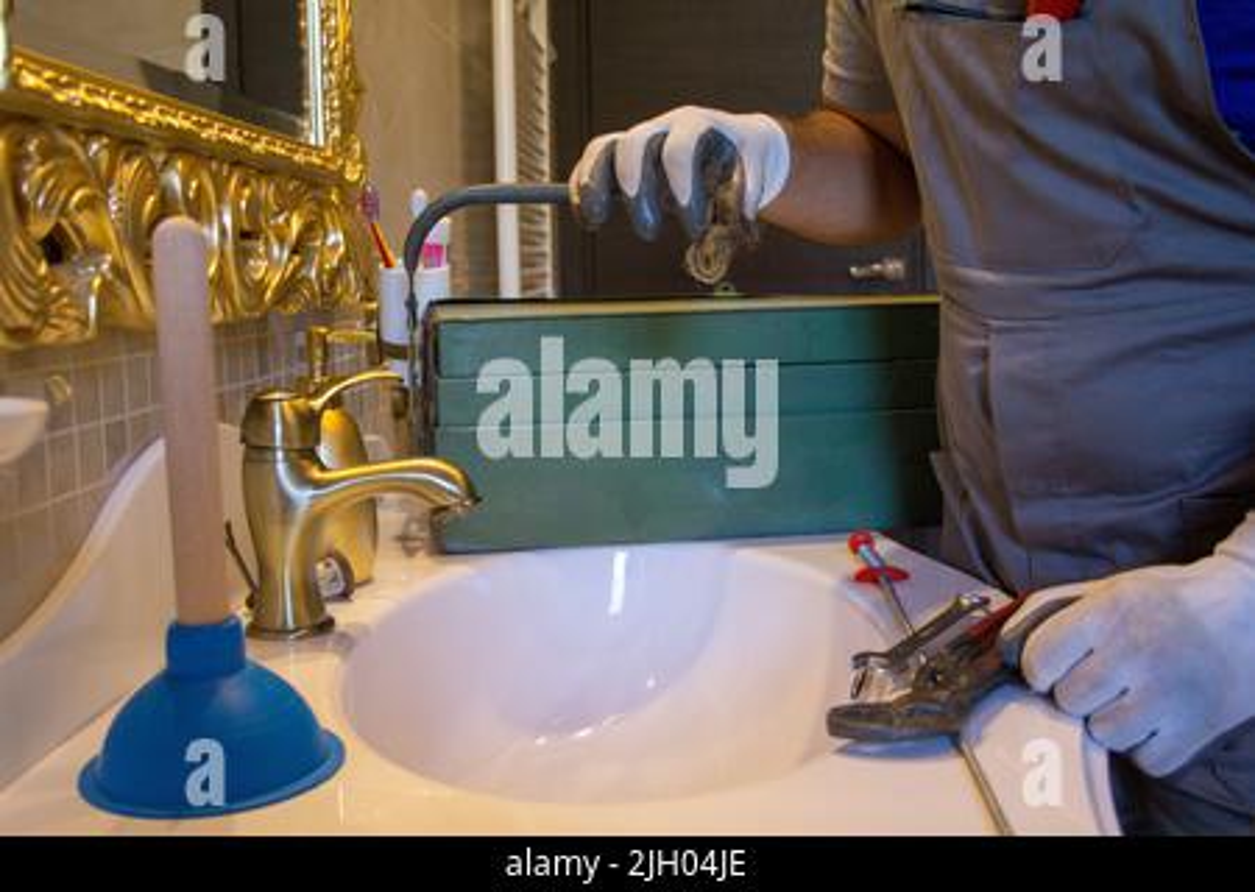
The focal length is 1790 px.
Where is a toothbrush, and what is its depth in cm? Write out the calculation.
Pixel: (375, 227)
Edges: (366, 185), (389, 268)
Size in the image = sqrt((389 - 366)**2 + (268 - 185)**2) = 86 px
Actual size ~ 7.6 cm
Depth = focal length * actual size / size in the image = 1790 * 7.6 / 86 = 158.2 cm
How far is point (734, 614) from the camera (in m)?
1.359
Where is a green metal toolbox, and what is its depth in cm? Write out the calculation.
Pixel: (684, 416)
Edges: (422, 422), (935, 411)
Size in the image = sqrt((935 - 422)**2 + (422 - 411)**2) = 513 px
Actual size ~ 39.9 cm
Depth = focal length * actual size / size in the image = 1790 * 39.9 / 513 = 139.2 cm
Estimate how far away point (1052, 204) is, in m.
1.185
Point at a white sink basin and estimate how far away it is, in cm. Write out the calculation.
Pixel: (609, 675)
Edges: (347, 692), (877, 636)
Size in the image = sqrt((877 - 347)**2 + (692 - 636)**2) = 533 px
Actual size ~ 39.3 cm
Depth = focal length * actual size / size in the image = 1790 * 39.3 / 533 = 132.0 cm
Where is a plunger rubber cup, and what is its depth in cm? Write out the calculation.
Pixel: (210, 737)
Edges: (79, 776), (310, 712)
Size in the image = sqrt((310 - 79)**2 + (776 - 712)**2) = 240 px
Actual size ~ 12.4 cm
Depth = focal length * actual size / size in the image = 1790 * 12.4 / 240 = 92.5 cm
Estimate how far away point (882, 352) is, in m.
1.425
